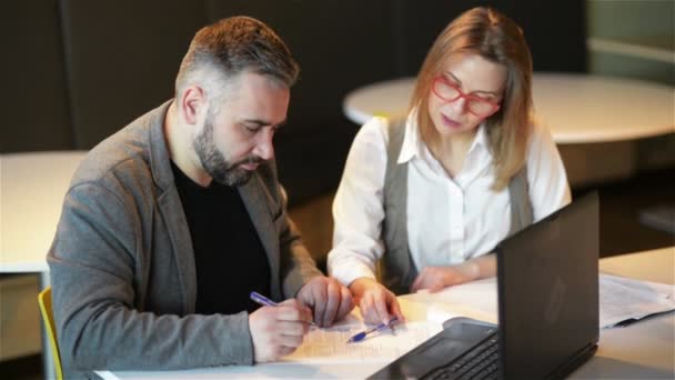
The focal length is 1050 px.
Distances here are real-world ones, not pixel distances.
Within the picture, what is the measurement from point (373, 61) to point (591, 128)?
5.76 ft

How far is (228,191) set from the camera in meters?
2.19

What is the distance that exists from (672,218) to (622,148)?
1.37 metres

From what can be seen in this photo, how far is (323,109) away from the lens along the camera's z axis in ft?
16.6

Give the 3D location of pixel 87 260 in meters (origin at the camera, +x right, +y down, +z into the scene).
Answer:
(-0.44, 0.12, 1.85)

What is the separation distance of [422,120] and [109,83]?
84.7 inches

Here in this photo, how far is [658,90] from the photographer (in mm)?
4379

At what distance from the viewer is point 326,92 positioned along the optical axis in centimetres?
505

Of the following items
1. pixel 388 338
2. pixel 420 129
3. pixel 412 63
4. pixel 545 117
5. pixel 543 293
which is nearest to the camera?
pixel 543 293

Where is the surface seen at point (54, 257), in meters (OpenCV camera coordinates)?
(-0.50, 0.12, 1.86)

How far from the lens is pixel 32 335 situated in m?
3.89

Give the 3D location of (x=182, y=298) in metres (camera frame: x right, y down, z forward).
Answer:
(-0.30, 0.21, 2.05)

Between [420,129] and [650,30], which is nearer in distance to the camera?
[420,129]

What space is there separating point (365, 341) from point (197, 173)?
472 mm

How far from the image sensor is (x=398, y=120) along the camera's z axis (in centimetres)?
263

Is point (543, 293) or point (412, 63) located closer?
point (543, 293)

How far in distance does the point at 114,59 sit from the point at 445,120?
2.23 m

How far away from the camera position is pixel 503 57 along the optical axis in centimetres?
242

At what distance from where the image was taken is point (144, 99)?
4449mm

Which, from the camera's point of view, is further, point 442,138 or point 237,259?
point 442,138

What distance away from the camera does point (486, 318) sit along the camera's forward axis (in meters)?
2.13

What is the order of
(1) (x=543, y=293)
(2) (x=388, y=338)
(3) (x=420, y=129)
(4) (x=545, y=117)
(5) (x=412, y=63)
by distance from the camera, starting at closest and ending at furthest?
(1) (x=543, y=293) → (2) (x=388, y=338) → (3) (x=420, y=129) → (4) (x=545, y=117) → (5) (x=412, y=63)

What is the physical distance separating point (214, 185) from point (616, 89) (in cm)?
274
